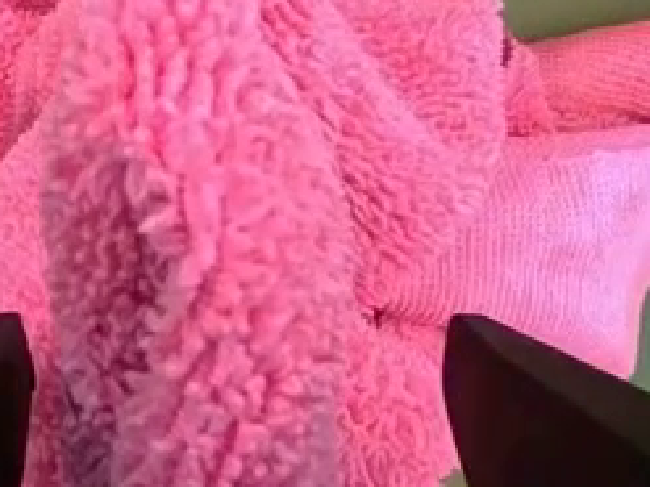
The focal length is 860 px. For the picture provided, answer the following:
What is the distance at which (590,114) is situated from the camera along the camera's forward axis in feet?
0.739

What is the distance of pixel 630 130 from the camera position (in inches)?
8.11

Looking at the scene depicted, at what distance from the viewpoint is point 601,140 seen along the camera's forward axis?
19.9 cm

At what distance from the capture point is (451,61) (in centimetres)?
15.6

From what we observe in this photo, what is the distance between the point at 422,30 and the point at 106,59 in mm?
80

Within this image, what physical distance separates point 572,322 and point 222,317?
12.7 centimetres

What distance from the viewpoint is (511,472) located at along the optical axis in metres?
0.100

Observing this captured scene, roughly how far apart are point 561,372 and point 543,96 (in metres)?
0.123

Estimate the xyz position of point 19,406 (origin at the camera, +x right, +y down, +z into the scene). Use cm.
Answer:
(-3.4, 1.8, 9.2)

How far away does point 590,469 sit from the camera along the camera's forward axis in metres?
0.085

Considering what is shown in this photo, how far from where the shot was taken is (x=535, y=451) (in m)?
0.095

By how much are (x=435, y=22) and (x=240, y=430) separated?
0.312ft

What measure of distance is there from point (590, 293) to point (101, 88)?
0.140m

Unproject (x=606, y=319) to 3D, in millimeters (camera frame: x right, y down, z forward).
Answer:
(61, 17, 204)

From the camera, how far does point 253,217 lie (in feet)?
0.300

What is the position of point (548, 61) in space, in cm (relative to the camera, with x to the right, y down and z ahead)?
(5.4, -4.5, 22.3)

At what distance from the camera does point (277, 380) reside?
0.090 m
